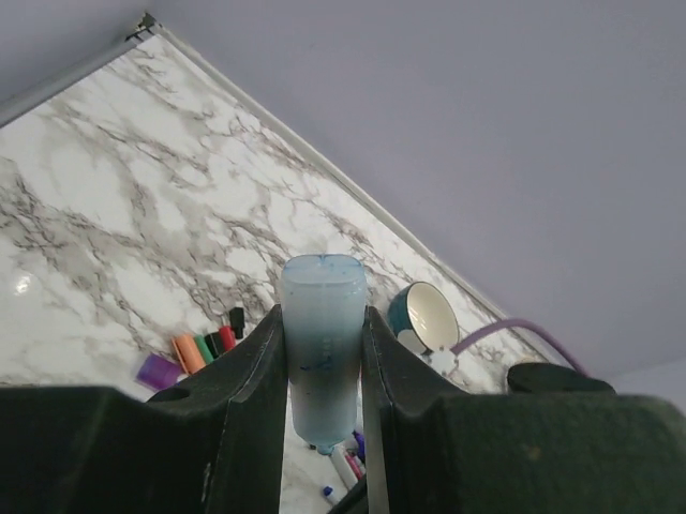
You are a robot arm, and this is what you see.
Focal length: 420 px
Q: Which is farther out, pixel (134, 322) or pixel (399, 73)?
A: Pixel (399, 73)
Q: From the camera, how far is pixel (163, 372)? A rough figure will do.
A: Roughly 37 centimeters
Q: Distance from camera: which is greater, pixel (315, 482) or pixel (656, 469)?
A: Pixel (315, 482)
Q: Is the camera more than 5 centimeters away from pixel (405, 373)?
A: Yes
Q: Estimate how far pixel (315, 482) lies from pixel (134, 177) in the physical scene. A rough figure will do.
A: Roughly 38 centimeters
